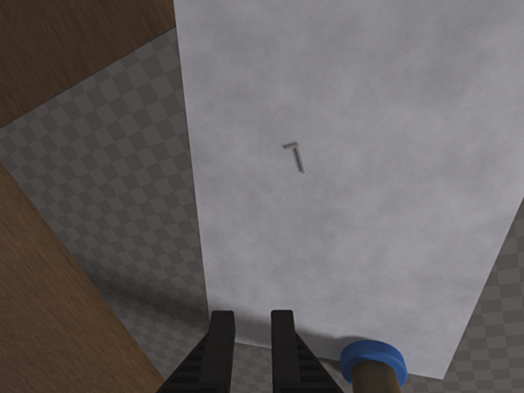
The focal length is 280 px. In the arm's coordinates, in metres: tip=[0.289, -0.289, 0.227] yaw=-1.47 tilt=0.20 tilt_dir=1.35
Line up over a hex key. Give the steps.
Hex key: at (299, 156)
Going straight down, the gripper lands at: (295, 166)
Error right in the image ≈ 0.004 m
Error up in the image ≈ 0.013 m
Image right, in the arm's axes = (cos(yaw), sin(yaw)) = (cos(-1.47), sin(-1.47)) = (0.101, -0.995)
Image up, in the arm's axes = (-sin(yaw), cos(yaw)) = (0.995, 0.101)
Move = error right × image right + error up × image up = 0.004 × (0.101, -0.995) + 0.013 × (0.995, 0.101) = (0.013, -0.003) m
New position = tip + move = (0.289, -0.289) + (0.013, -0.003) = (0.302, -0.292) m
Distance to move = √(0.013² + (-0.003)²) = 0.013 m
Lined up before the move (within 0.02 m)? 0.013 < 0.02, so yes
